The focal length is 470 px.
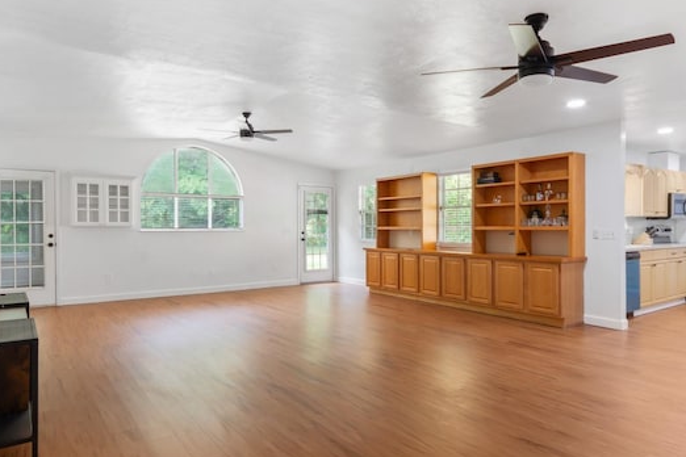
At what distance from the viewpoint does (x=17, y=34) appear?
353 cm

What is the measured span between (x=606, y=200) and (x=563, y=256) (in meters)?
0.84

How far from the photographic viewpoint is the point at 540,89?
4.52 m

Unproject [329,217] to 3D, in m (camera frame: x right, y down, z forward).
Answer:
(-0.30, -0.24, 10.43)

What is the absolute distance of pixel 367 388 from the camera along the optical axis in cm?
355

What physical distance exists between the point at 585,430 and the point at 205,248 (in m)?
7.26

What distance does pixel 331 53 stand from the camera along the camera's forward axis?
3.81 metres

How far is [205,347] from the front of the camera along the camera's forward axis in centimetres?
483

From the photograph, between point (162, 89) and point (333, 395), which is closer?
point (333, 395)

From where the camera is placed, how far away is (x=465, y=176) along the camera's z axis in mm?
7740

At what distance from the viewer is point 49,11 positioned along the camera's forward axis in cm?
313

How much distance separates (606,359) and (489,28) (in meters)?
3.11

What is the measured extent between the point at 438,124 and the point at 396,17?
3.14m

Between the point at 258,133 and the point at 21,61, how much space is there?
262cm

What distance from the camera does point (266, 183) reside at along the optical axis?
31.1ft

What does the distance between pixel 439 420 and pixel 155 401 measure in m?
1.99

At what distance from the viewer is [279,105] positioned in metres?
5.57

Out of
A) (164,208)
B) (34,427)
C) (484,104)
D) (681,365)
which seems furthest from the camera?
(164,208)

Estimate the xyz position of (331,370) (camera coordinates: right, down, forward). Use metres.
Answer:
(-0.09, 1.21, 3.97)

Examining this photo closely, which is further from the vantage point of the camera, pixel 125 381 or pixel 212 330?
pixel 212 330

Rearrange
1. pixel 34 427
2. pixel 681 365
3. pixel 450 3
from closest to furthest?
pixel 34 427, pixel 450 3, pixel 681 365

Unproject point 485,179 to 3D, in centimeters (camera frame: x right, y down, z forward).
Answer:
(206, -71, 681)

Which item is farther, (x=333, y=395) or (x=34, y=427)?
(x=333, y=395)
